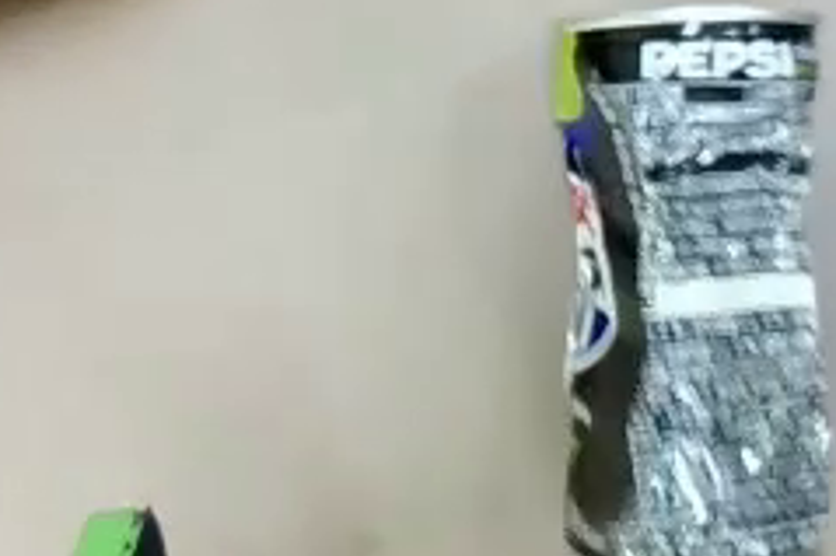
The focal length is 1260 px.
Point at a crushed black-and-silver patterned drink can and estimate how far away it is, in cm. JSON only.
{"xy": [683, 103], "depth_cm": 21.4}
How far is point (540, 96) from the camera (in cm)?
26.5
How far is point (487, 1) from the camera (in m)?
0.265
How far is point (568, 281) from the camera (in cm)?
26.9
